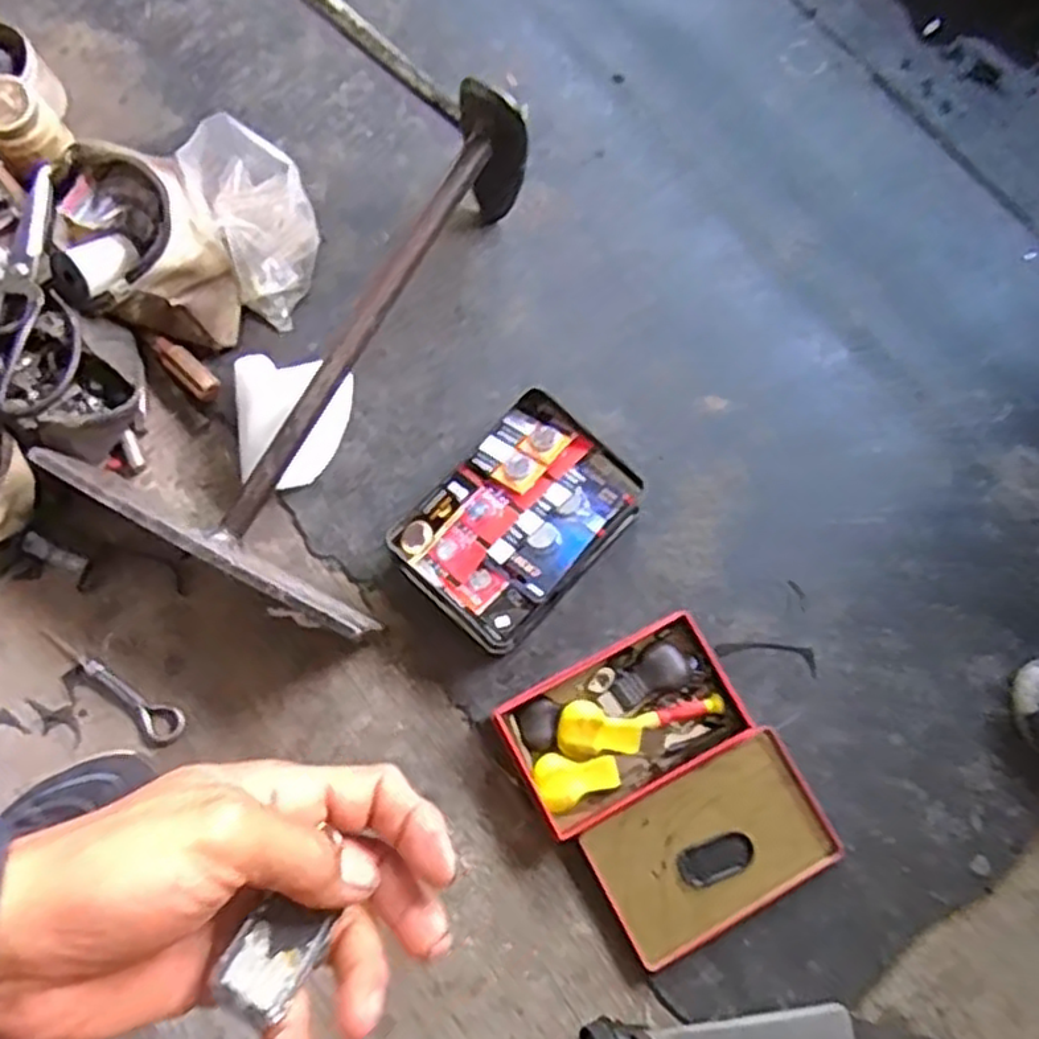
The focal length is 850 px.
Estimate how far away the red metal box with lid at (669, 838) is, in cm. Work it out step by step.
Edge pixels: (584, 658), (745, 919)
Actual size ≈ 21.2 cm
Size in the image = √((745 − 584)² + (919 − 658)²) = 307 px
Depth = focal length × actual size ÷ size in the image = 850 × 21.2 ÷ 307 = 58.7 cm
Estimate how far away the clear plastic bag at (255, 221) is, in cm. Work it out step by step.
Edge pixels: (193, 133), (292, 327)
Actual size ≈ 16.7 cm
Size in the image = √((292 − 193)² + (327 − 133)²) = 218 px
Depth = focal length × actual size ÷ size in the image = 850 × 16.7 ÷ 218 = 65.1 cm
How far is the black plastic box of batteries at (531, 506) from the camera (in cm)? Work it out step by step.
Edge pixels: (598, 437), (438, 610)
Actual size ≈ 17.2 cm
Size in the image = √((598 − 438)² + (610 − 437)²) = 236 px
Depth = focal length × actual size ÷ size in the image = 850 × 17.2 ÷ 236 = 61.9 cm
